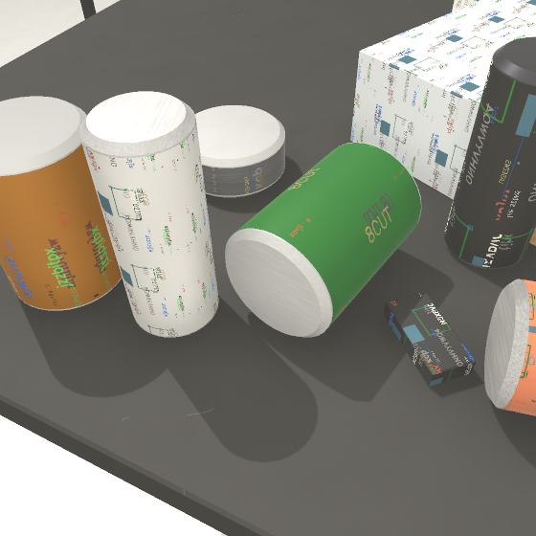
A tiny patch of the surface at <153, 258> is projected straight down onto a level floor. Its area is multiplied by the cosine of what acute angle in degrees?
90
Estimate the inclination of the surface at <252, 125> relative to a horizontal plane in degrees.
0
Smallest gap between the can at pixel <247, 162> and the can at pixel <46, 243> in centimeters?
8
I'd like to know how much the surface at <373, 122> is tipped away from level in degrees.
90
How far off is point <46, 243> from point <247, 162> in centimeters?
16
